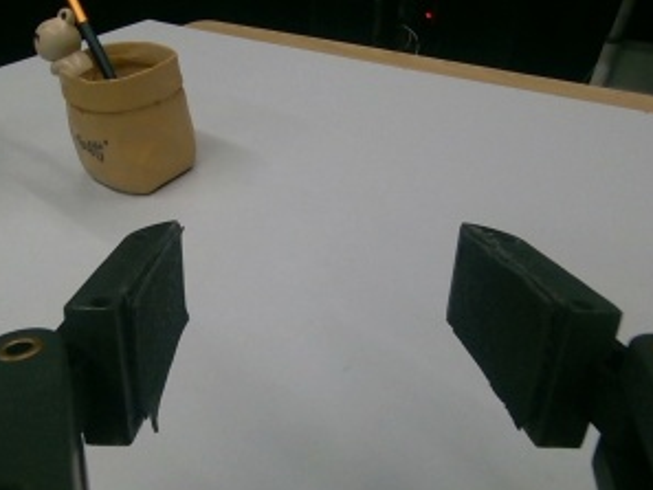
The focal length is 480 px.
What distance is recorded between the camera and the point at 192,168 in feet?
1.072

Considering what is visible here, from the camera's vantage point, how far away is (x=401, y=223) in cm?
27.5

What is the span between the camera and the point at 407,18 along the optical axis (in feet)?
5.701

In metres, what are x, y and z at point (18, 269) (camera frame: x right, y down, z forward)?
(-0.168, 0.013, 0.245)

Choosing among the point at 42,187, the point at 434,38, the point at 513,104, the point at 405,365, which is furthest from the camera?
the point at 434,38

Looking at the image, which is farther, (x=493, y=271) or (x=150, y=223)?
(x=150, y=223)

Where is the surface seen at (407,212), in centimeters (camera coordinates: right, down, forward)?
(4.6, -1.9, 28.3)

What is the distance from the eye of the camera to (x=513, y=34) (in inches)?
60.72

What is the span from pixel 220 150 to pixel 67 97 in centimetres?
10.8

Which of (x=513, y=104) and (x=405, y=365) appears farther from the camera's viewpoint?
(x=513, y=104)

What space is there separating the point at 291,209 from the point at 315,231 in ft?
0.086

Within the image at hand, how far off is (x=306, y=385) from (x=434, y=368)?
0.052 metres

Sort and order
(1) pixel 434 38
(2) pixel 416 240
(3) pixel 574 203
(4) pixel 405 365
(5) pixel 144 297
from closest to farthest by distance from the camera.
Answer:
1. (5) pixel 144 297
2. (4) pixel 405 365
3. (2) pixel 416 240
4. (3) pixel 574 203
5. (1) pixel 434 38

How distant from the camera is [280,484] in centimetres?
16.0

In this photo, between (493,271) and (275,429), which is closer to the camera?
(493,271)

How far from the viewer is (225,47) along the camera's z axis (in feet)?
1.770

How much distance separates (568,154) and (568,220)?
0.252 ft

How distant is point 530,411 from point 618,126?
34.5cm

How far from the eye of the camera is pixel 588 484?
160 millimetres

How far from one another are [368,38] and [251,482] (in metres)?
1.800

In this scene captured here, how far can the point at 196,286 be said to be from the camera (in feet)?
0.772

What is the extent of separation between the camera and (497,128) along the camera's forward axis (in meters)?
0.361

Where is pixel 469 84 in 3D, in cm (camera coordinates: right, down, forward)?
(12.3, -13.9, 42.7)
